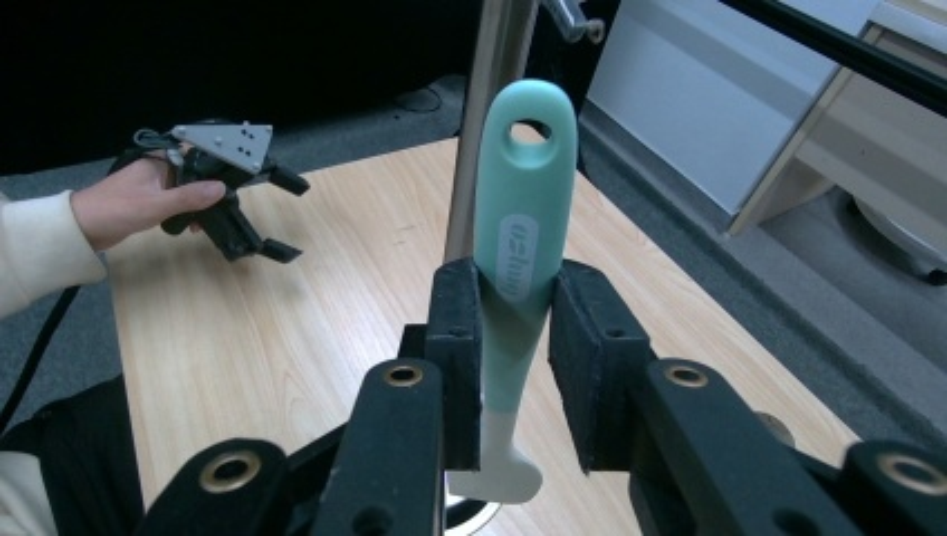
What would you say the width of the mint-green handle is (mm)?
About 17 millimeters, judging by the image.

